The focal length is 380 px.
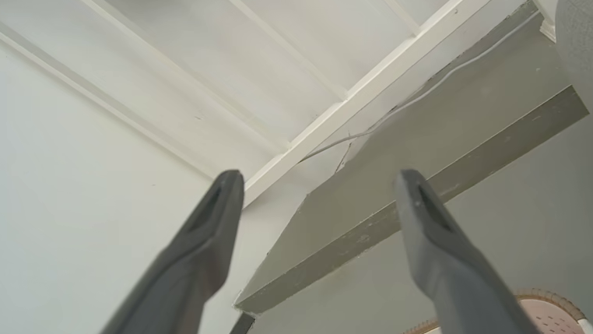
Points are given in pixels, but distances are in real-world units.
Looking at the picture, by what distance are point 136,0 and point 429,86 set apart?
0.756 meters

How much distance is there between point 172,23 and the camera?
0.961 metres

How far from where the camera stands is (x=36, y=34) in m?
0.821

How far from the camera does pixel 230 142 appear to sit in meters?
1.023

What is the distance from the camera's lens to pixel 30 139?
0.833m

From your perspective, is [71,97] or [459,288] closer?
[459,288]

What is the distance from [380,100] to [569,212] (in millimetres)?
561

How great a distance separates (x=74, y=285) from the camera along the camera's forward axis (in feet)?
2.912

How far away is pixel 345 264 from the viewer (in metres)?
0.903

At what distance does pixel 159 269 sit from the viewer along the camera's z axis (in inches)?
3.07

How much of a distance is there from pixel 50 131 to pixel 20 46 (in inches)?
7.42

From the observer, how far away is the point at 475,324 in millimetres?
66

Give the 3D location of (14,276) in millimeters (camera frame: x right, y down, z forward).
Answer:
(-611, 238, 832)

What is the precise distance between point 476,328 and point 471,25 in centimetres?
96.1

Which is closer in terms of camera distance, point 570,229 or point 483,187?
point 570,229

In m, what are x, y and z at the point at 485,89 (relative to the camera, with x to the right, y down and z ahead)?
(0.383, -0.157, 0.751)

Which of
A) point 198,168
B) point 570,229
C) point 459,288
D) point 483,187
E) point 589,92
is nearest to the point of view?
point 459,288

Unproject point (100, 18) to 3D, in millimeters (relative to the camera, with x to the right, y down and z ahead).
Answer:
(-455, -345, 870)

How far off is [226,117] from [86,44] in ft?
1.189

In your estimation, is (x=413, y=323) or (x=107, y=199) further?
(x=107, y=199)

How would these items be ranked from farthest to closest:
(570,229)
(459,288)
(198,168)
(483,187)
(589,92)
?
(198,168) > (483,187) > (570,229) > (589,92) > (459,288)

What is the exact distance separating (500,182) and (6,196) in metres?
1.000

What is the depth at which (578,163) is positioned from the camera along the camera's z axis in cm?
57.7
